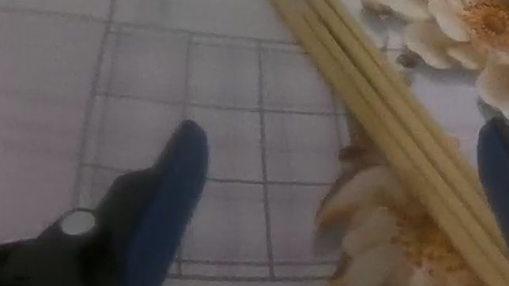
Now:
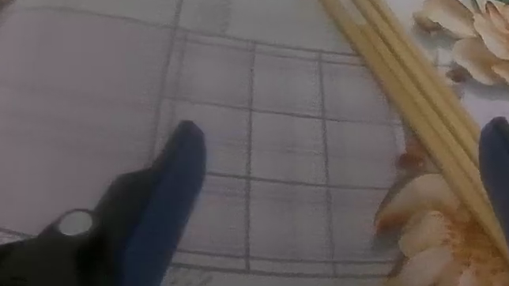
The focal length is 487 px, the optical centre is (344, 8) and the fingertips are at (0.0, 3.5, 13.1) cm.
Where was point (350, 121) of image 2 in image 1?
[292, 113]
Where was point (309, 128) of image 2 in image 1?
[249, 122]
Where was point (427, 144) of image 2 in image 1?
[373, 135]
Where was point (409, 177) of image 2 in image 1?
[353, 171]
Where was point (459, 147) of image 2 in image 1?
[409, 137]
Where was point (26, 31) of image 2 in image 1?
out of view
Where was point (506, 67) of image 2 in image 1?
[463, 50]
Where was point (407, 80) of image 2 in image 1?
[352, 67]
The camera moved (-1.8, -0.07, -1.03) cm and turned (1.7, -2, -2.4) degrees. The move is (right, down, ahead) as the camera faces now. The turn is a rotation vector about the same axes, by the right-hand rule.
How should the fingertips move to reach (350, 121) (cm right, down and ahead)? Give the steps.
In image 1: (292, 113)
Lens distortion: small
With the camera's turn undone = (292, 113) rotated by (-1.7, 2, 2.4) degrees = (304, 126)
Shift in x = 304 - 350 = -46 px
Pixels from centre = 304 - 344 = -40 px
Depth = (focal length · move right - pixels from centre · move ahead) / shift = (487 · (-1.8) - (-40) · (-1.03)) / (-46) = (-876.6 - 41.2) / (-46) = -917.8 / (-46) = 20.0 cm
Right of the camera = (x - centre x) · depth / focal length = (350 - 344) · 20.0 / 487 = 0.2 cm
Down from the camera = (y - centre y) · depth / focal length = (121 - 8) · 20.0 / 487 = 4.6 cm
From the fingertips = (right, down, depth) - fingertips = (0.2, 4.6, 20.0) - (0.0, 3.5, 13.1) = (0.2, 1.1, 6.9) cm
Between the fingers? no
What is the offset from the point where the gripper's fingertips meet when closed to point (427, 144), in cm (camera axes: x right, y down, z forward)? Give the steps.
In image 1: (373, 135)
Lens distortion: small
With the camera's turn undone = (373, 135) rotated by (-1.7, 2, 2.4) degrees = (385, 152)
Shift in x = 385 - 427 = -42 px
Pixels from centre = 385 - 344 = 41 px
Depth = (focal length · move right - pixels from centre · move ahead) / shift = (487 · (-1.8) - 41 · (-1.03)) / (-42) = (-876.6 - (-42.23)) / (-42) = -834.37 / (-42) = 19.9 cm
Right of the camera ≈ 3.5 cm
Down from the camera ≈ 5.8 cm
From the fingertips = (right, down, depth) - fingertips = (3.5, 5.8, 19.9) - (0.0, 3.5, 13.1) = (3.5, 2.3, 6.8) cm
Between the fingers? no
